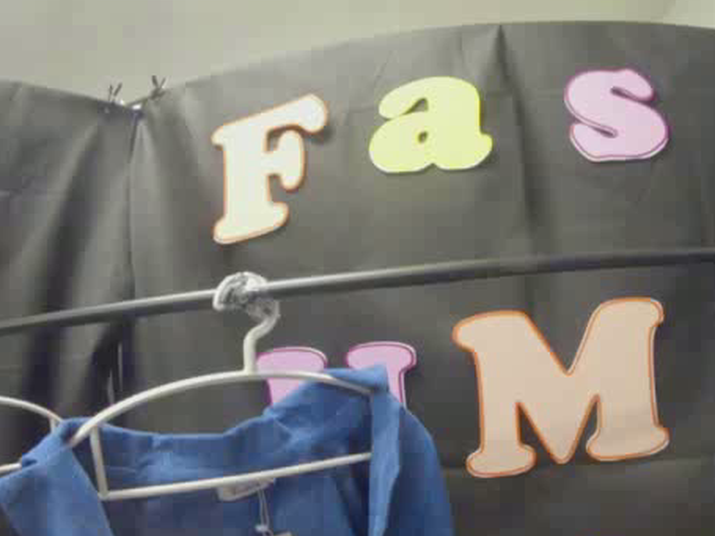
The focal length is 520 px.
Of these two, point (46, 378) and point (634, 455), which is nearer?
point (634, 455)

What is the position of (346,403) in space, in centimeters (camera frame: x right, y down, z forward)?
(-1.2, 14.4, 46.1)

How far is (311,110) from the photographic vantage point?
3.406ft

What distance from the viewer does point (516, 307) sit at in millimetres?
799

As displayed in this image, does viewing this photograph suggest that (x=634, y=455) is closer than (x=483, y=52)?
Yes

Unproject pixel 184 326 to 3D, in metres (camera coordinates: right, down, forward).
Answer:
(-0.360, 0.124, 0.993)

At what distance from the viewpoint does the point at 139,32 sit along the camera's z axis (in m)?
1.468

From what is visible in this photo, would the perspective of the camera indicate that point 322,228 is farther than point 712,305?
Yes

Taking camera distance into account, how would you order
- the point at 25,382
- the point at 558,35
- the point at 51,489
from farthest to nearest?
1. the point at 558,35
2. the point at 25,382
3. the point at 51,489

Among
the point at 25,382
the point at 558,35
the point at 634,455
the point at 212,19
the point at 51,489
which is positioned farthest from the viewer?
the point at 212,19

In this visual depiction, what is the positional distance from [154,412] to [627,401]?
90.9 centimetres

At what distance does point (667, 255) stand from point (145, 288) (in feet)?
3.248

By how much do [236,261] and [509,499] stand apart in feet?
2.352

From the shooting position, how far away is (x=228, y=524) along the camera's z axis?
370 mm

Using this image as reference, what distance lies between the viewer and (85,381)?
2.852ft

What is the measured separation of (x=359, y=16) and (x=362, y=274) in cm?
118.0

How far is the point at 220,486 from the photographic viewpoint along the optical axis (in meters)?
0.372

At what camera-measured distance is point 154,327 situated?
1013mm

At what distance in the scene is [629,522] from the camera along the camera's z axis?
64.4 centimetres

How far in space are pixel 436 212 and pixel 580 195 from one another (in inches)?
10.31

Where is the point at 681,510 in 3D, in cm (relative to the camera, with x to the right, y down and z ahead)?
(54.1, 44.6, 62.1)

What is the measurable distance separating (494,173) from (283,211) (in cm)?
40.9

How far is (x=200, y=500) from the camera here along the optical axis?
0.365 metres
